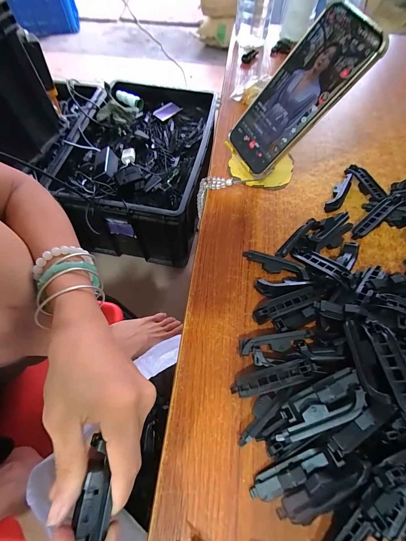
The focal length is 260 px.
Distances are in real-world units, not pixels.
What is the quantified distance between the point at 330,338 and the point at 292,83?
11.10 inches

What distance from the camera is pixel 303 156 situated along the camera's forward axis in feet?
1.320

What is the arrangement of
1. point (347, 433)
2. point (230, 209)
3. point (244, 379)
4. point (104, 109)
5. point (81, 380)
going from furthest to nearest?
point (104, 109), point (230, 209), point (244, 379), point (347, 433), point (81, 380)

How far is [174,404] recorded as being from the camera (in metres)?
0.240

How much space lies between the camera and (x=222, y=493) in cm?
21.2

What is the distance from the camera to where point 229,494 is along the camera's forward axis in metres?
0.212

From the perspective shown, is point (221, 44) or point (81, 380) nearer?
point (81, 380)

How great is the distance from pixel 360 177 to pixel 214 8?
1923mm

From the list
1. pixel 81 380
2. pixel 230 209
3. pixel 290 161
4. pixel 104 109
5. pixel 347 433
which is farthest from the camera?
pixel 104 109

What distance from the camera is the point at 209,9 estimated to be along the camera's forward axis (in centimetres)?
162.0

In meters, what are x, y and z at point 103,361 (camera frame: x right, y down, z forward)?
(-0.066, 0.060, 0.174)

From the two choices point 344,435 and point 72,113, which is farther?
point 72,113

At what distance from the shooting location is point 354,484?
195 mm

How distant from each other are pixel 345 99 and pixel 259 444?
56.0cm

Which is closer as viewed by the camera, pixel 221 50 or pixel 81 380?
pixel 81 380

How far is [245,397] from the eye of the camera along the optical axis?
0.244 meters

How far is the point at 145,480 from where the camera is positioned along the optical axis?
458 millimetres

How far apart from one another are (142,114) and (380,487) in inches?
44.22

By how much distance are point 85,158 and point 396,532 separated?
101.4 cm

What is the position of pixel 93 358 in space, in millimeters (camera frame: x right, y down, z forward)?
(-72, 58, 173)

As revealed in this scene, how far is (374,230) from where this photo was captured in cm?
33.6

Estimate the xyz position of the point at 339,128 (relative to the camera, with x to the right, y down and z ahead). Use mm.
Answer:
(227, -238, 437)

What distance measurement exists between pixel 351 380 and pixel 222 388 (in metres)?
0.110
